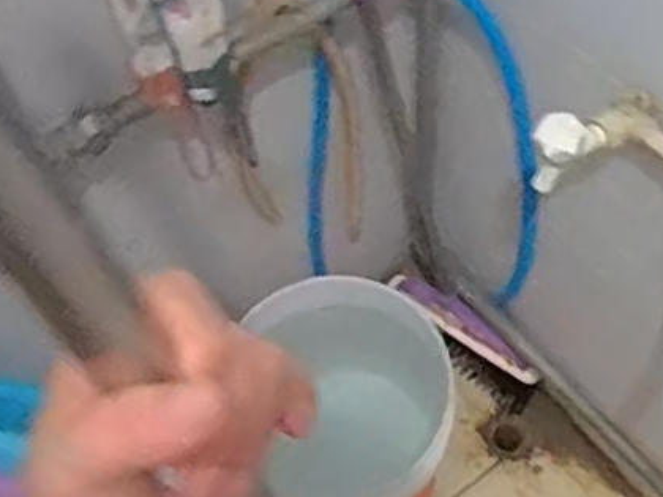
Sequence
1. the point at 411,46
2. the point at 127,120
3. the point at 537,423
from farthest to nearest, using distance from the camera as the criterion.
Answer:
the point at 537,423
the point at 411,46
the point at 127,120

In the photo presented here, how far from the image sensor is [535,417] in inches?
57.60

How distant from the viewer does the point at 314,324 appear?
1195 millimetres

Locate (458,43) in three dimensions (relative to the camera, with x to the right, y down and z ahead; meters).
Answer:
(0.158, -0.255, 1.125)

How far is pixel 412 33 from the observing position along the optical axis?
3.523 feet

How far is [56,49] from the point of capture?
90.9 cm

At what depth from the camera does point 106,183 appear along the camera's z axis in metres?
0.981

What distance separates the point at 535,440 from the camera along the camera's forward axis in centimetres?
145.0

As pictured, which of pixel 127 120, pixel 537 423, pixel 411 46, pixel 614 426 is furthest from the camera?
pixel 537 423

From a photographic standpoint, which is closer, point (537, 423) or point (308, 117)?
point (308, 117)

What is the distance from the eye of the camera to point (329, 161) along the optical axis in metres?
1.191

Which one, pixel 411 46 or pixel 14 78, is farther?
pixel 411 46

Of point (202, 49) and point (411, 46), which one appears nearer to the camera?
point (202, 49)

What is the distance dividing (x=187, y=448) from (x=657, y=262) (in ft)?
2.982

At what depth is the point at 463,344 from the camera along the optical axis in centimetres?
147.3

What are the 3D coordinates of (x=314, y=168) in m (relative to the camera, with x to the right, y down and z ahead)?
(-0.021, -0.104, 1.179)

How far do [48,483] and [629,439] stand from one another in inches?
45.44

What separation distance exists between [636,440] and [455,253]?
37.6 centimetres

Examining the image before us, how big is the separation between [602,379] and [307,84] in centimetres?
60.6

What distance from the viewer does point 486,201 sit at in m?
1.353

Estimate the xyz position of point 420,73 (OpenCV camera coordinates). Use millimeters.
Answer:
(111, -219, 1133)

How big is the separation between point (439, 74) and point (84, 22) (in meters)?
0.454

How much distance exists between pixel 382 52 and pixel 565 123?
13.28 inches
